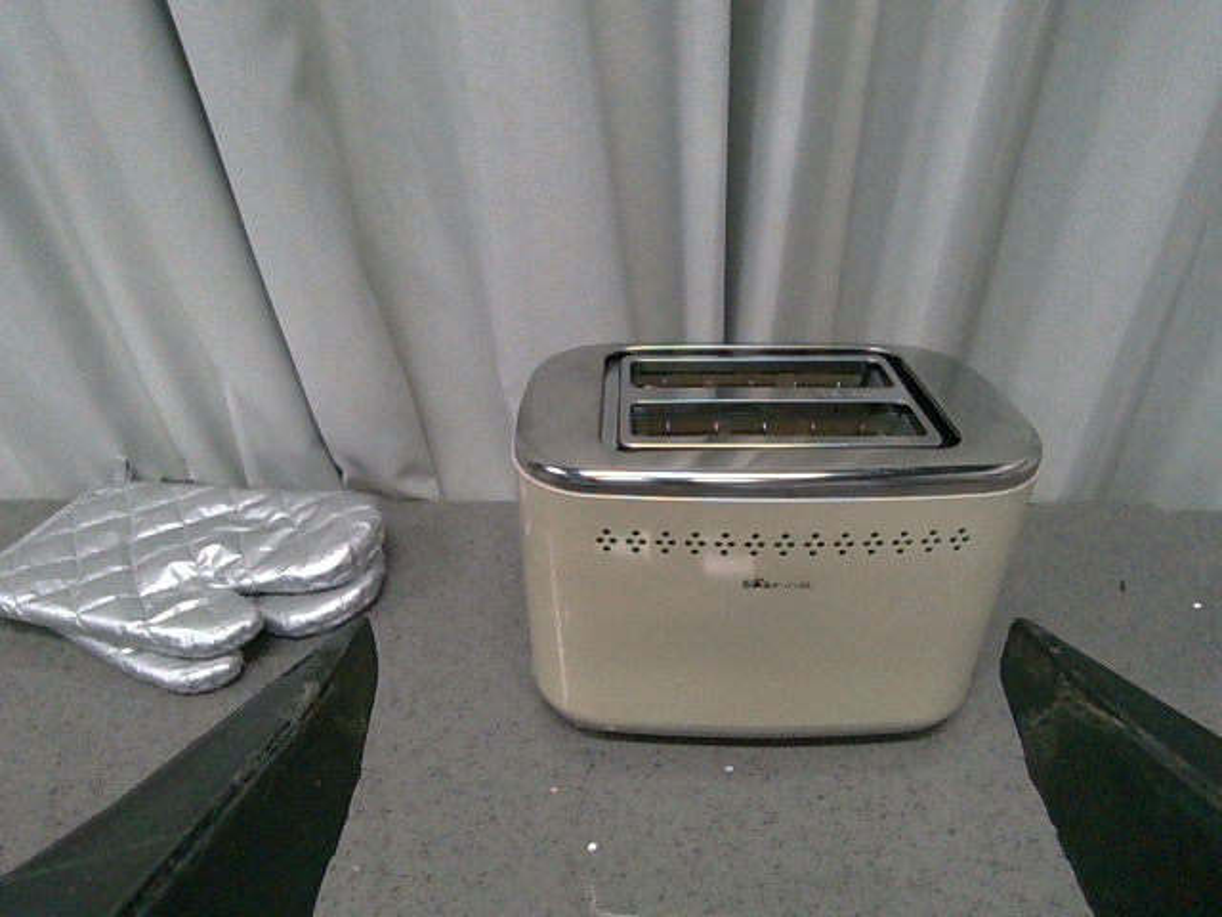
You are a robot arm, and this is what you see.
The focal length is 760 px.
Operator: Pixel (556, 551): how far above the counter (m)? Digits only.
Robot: 0.134
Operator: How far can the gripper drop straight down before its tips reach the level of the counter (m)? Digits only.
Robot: 0.281
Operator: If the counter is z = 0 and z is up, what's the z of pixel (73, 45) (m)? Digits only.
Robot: 0.338
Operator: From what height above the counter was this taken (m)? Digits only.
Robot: 0.352
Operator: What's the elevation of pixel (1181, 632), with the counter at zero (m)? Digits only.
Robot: 0.000
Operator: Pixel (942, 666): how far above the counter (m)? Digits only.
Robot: 0.063
